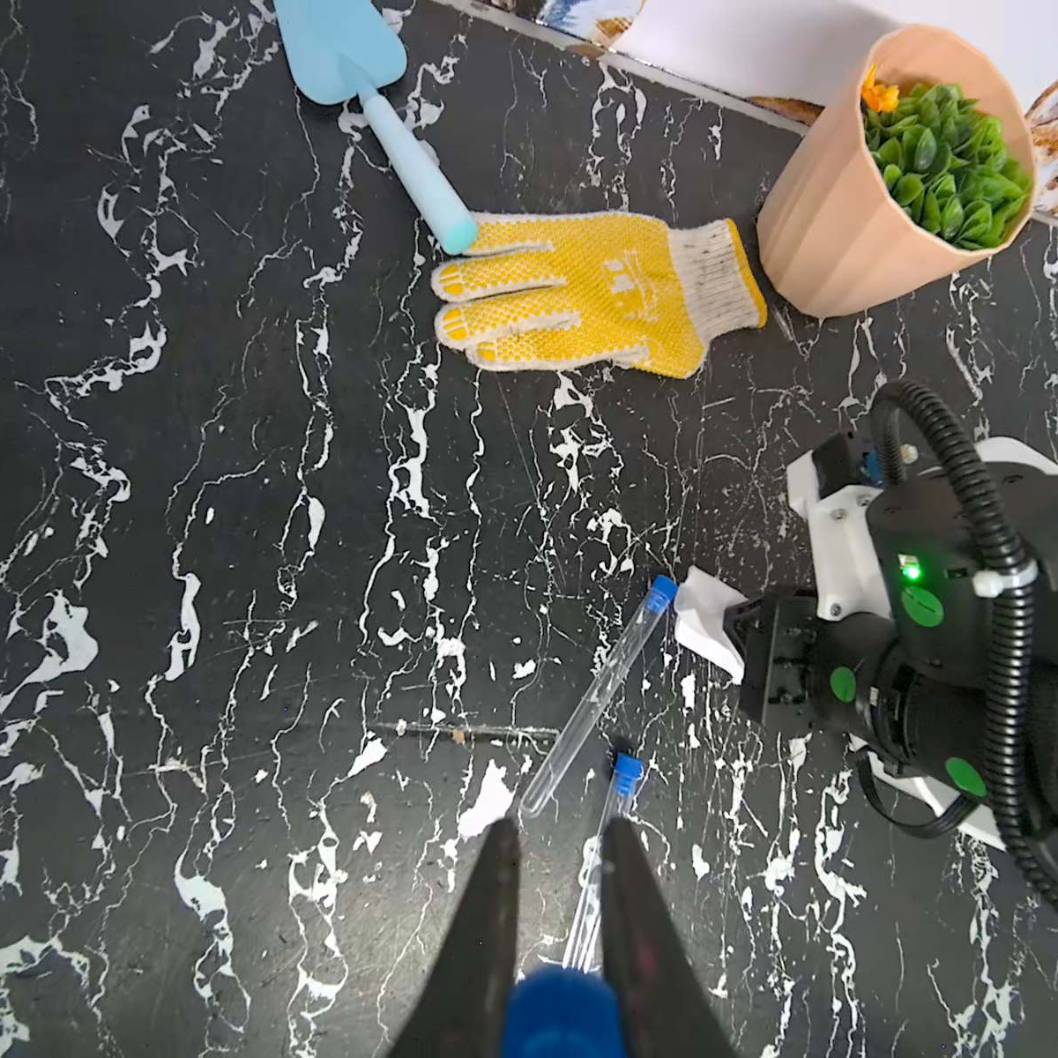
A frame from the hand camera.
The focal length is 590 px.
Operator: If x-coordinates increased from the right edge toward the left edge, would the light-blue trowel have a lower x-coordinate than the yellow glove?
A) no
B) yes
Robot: A
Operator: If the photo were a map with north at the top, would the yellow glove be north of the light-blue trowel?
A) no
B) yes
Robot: A
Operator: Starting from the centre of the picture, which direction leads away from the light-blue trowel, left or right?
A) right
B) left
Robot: A
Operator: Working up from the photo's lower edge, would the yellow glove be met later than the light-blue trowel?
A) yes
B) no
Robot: B
